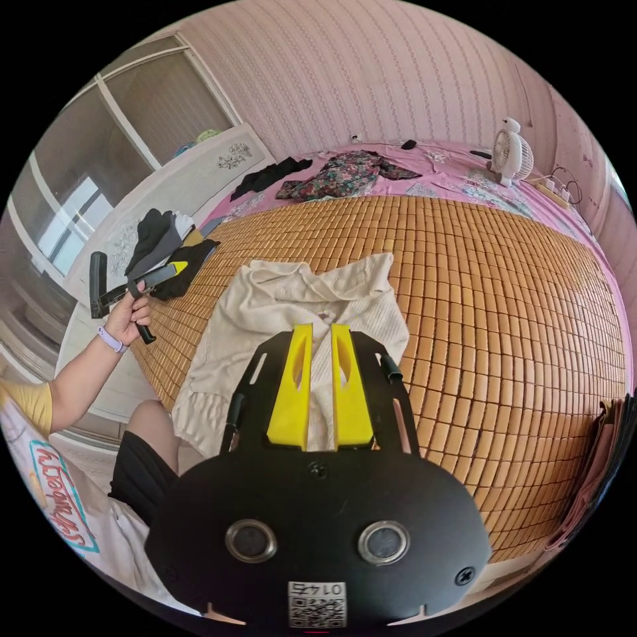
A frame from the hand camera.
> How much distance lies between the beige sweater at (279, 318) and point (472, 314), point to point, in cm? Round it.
35cm
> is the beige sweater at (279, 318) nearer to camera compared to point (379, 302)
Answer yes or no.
no
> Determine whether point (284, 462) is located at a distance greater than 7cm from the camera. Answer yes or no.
no
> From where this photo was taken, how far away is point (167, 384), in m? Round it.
0.40m
